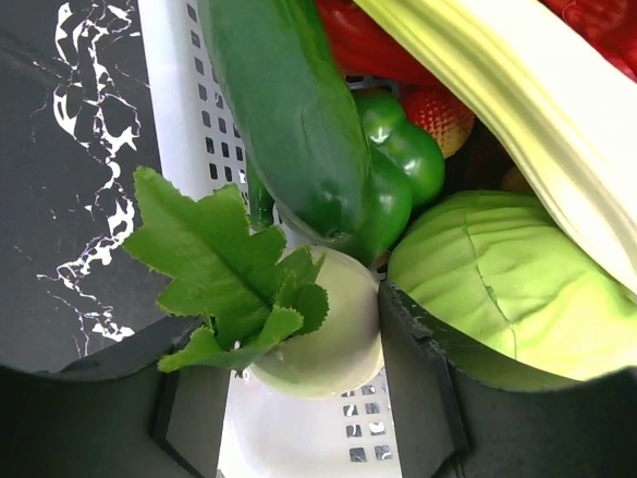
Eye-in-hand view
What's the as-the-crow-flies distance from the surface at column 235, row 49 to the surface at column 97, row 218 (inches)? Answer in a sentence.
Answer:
That's roughly 7.0 in.
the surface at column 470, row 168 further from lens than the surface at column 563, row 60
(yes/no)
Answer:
Yes.
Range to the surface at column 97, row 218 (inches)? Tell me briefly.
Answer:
10.1 in or so.
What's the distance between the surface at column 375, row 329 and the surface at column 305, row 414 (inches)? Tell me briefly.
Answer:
approx 2.8 in
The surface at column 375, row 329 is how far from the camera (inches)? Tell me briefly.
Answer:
Around 5.4 in.
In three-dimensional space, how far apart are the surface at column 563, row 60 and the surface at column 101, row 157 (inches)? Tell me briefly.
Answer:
roughly 9.6 in
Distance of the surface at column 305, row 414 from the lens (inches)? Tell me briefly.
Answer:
7.3 in.
